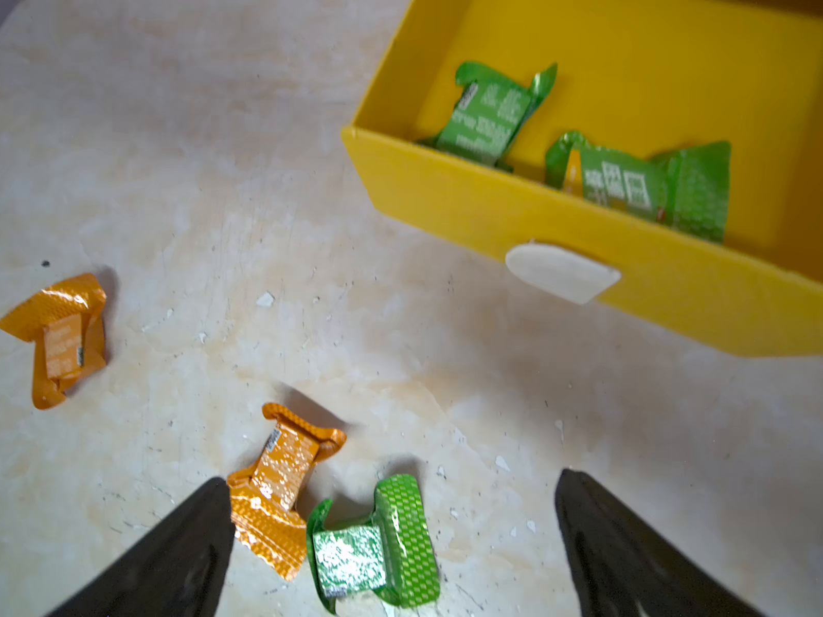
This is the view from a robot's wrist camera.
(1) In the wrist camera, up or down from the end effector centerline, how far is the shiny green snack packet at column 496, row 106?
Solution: up 9.0 centimeters
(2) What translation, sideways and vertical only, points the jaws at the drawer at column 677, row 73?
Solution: right 14.2 centimeters and up 10.4 centimeters
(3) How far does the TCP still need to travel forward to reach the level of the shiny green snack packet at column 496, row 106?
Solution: about 12.9 centimeters
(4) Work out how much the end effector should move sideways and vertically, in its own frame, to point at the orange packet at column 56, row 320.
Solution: left 26.1 centimeters and down 4.5 centimeters
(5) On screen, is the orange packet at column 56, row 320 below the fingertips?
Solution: no
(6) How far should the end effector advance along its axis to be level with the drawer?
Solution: about 14.4 centimeters
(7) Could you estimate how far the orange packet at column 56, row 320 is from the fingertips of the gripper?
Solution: about 31.1 centimeters
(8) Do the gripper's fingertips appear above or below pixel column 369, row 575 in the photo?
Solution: above
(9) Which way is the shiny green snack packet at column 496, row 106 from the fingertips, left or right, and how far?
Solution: right 4.7 centimeters
